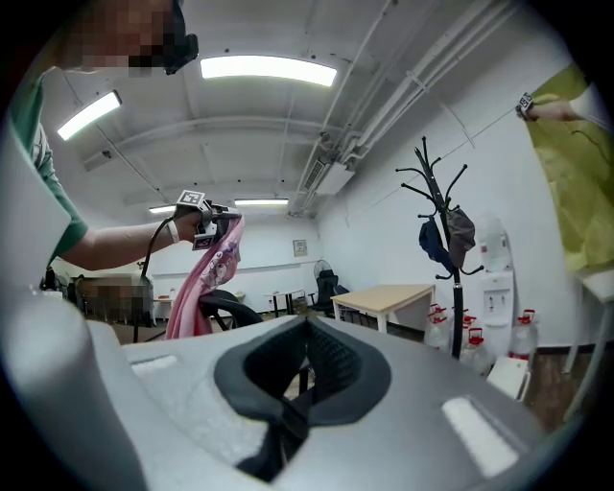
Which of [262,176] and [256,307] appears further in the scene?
[256,307]

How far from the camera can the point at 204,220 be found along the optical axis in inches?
13.43

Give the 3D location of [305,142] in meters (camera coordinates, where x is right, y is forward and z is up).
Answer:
(-0.038, 2.332, 1.893)

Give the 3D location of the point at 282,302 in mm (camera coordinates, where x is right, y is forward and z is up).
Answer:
(-807, 4438, -1849)

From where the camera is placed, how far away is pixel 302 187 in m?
3.78

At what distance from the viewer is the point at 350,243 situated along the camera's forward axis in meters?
3.34

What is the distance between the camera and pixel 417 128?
1384mm

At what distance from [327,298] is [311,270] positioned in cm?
196.6

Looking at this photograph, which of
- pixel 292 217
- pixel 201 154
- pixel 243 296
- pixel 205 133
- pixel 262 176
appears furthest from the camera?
pixel 292 217

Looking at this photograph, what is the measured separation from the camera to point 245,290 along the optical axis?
165.81 inches

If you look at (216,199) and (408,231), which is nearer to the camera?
(408,231)

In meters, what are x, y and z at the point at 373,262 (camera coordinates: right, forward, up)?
(1.264, 2.617, -0.327)

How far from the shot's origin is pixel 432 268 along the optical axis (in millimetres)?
1511

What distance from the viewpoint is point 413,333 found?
1.71 meters

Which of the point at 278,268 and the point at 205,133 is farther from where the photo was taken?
the point at 278,268

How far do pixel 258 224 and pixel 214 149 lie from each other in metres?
2.75

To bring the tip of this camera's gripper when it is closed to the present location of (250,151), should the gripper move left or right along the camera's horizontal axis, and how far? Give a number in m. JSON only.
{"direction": "left", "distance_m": 1.130}

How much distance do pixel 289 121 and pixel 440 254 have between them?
263.8 cm

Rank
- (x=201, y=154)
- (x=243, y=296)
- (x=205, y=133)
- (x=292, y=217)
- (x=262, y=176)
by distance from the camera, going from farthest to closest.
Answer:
(x=292, y=217) → (x=243, y=296) → (x=262, y=176) → (x=201, y=154) → (x=205, y=133)

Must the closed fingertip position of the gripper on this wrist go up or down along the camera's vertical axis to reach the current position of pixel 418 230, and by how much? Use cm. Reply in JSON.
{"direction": "up", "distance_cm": 25.4}

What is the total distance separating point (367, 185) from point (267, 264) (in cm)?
362.8

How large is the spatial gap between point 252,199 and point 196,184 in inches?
64.62

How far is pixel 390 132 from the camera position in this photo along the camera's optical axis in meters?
1.83

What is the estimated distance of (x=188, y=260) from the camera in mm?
3787

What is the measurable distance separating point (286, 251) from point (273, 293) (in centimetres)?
175.3

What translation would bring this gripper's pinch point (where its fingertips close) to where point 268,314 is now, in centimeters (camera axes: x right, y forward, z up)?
(-123.8, 412.4, -212.3)

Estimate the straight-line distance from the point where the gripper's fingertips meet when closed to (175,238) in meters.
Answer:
0.40
